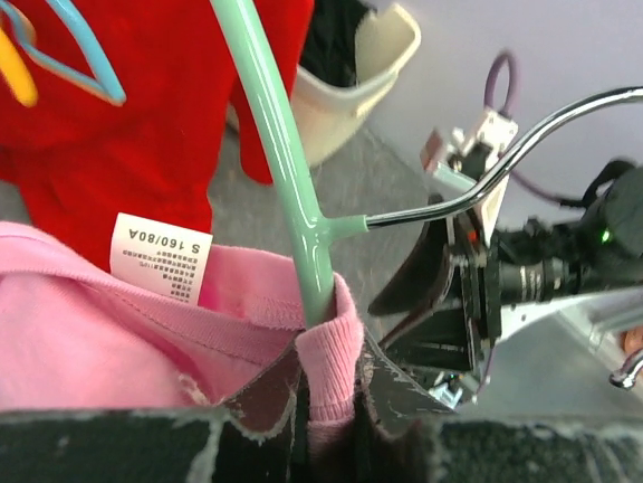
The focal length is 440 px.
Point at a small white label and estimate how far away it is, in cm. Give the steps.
Pixel: (160, 257)
Endpoints: (112, 247), (204, 270)
Apparent span = sqrt((204 - 112)^2 + (270 - 247)^2) = 95 px
Real span: about 4.1 cm
Distance = focal length * real span / apparent span = 440 * 4.1 / 95 = 19.0 cm
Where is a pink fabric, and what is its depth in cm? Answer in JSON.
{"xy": [70, 338], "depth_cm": 17.5}
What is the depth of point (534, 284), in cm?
30.1
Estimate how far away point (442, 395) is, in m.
0.661
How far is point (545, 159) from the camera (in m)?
0.715
